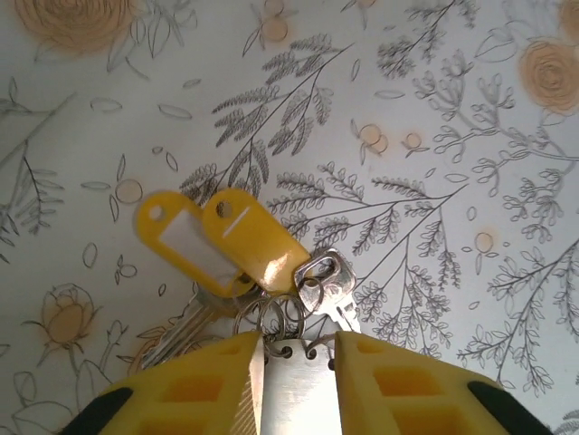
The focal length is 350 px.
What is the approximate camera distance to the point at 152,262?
127 mm

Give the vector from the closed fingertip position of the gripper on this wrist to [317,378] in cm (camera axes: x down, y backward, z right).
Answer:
(2.6, -3.9, 0.8)

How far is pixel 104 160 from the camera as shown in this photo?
12.8cm

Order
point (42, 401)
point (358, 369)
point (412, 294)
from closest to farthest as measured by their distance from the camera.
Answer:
point (358, 369), point (42, 401), point (412, 294)

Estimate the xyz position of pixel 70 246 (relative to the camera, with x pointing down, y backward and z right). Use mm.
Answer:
(10, -122, -78)

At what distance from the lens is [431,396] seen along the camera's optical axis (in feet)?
0.198

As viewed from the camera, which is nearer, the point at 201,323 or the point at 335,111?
the point at 201,323

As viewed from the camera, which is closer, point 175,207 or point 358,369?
point 358,369

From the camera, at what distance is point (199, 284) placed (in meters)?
0.127

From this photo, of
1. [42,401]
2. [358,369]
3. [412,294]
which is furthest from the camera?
[412,294]

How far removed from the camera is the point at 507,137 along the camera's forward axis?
0.166 metres

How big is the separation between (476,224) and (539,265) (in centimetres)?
3.7

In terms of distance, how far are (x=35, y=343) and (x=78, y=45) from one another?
0.355ft

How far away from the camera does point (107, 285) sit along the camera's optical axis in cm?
12.3

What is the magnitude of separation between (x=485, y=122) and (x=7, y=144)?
19.6 cm

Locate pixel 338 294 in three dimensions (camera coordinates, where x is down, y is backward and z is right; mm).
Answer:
(30, -139, 18)

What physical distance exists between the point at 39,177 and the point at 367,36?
0.475ft

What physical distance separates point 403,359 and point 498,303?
0.344 ft

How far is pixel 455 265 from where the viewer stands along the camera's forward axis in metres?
0.151

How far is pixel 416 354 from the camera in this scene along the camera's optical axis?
0.246ft

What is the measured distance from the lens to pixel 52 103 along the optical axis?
0.127 metres

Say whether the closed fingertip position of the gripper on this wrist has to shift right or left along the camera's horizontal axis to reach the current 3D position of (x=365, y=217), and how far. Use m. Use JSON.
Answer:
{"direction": "right", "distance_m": 0.028}

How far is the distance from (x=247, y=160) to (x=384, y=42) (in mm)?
85

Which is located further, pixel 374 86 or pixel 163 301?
pixel 374 86

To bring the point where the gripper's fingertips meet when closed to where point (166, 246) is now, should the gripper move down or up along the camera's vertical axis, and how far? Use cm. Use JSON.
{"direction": "up", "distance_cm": 2.4}

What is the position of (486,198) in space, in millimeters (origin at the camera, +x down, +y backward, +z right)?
(-9, -159, 88)

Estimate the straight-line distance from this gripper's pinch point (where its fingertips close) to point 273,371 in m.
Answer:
0.044
